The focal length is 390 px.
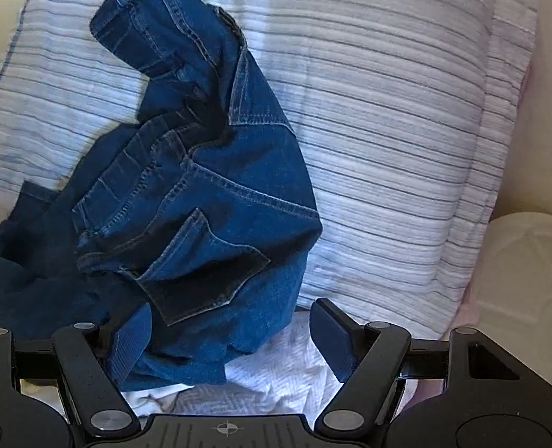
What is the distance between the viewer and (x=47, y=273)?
0.38 meters

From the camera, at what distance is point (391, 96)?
1.189ft

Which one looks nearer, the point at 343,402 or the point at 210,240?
the point at 343,402

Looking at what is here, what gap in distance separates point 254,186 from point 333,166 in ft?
0.29

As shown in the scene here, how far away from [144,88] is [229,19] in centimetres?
15.5

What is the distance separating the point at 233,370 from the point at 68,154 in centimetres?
34.0

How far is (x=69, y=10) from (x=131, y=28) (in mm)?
221

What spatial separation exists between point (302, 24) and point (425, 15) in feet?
0.43

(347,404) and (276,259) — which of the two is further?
(276,259)

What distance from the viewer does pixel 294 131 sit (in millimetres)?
380

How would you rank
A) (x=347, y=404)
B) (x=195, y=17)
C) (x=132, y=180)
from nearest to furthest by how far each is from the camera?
1. (x=347, y=404)
2. (x=195, y=17)
3. (x=132, y=180)

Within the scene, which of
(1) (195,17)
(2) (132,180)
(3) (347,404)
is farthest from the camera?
(2) (132,180)

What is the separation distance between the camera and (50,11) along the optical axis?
425 mm

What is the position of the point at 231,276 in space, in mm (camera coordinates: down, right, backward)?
(47, -39, -344)

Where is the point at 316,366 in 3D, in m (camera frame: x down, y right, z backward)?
(0.148, 0.045, -0.387)

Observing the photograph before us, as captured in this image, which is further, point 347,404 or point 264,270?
point 264,270

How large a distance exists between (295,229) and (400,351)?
28.4 cm

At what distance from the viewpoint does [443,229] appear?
0.40m

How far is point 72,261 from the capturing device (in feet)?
1.28

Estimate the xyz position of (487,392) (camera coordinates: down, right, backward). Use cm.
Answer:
(3.2, 4.2, -6.3)

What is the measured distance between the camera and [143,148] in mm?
366

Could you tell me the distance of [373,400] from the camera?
0.07 metres

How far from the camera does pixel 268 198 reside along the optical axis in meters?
0.35
